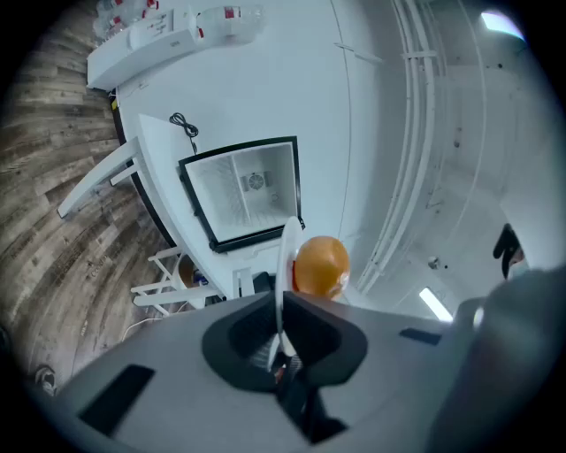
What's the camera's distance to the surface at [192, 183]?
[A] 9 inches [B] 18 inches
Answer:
B
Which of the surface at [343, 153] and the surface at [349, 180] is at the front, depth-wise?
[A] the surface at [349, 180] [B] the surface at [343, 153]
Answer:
B
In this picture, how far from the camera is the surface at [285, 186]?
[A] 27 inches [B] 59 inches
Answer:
A
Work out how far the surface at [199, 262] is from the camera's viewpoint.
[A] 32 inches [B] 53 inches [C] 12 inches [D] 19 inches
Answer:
D
